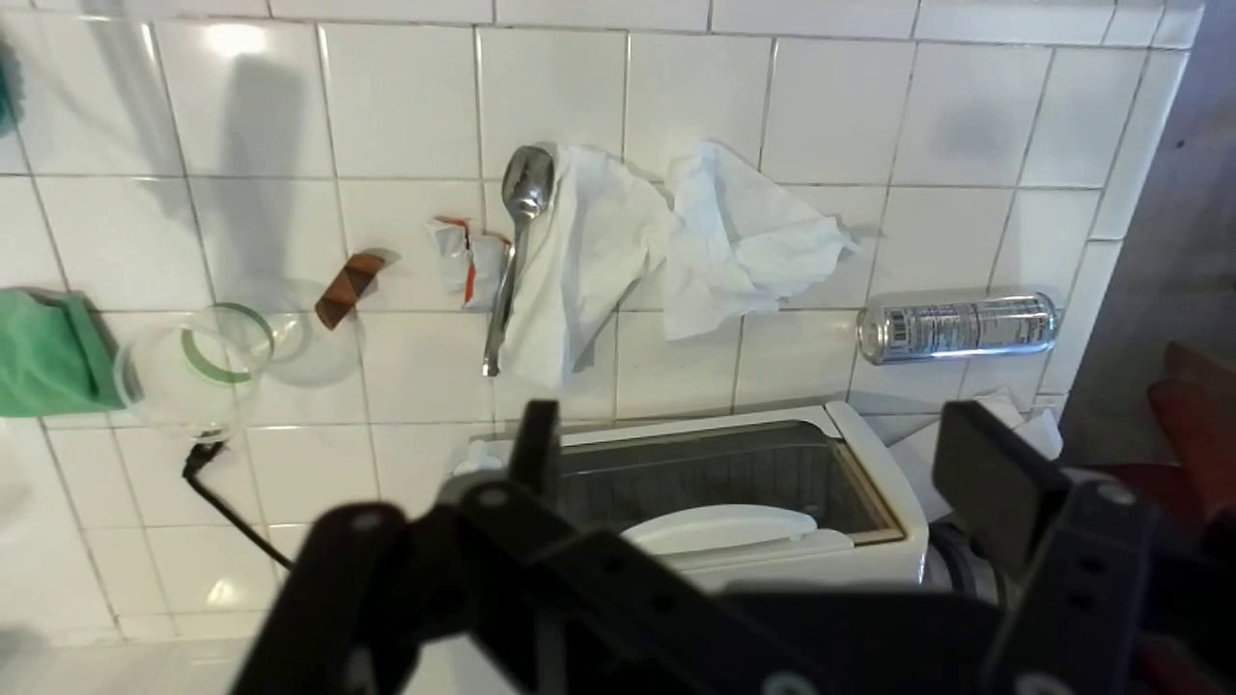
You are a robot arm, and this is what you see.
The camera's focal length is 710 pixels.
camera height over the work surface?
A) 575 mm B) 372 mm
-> A) 575 mm
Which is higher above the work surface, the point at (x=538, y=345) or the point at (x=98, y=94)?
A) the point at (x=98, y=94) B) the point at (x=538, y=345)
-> B) the point at (x=538, y=345)
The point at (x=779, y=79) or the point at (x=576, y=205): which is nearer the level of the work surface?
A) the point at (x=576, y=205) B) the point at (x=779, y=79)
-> B) the point at (x=779, y=79)
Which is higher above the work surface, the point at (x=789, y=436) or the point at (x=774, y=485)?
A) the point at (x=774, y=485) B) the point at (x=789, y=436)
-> A) the point at (x=774, y=485)
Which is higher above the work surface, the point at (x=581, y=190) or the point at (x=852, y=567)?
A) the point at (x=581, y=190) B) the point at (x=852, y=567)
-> B) the point at (x=852, y=567)
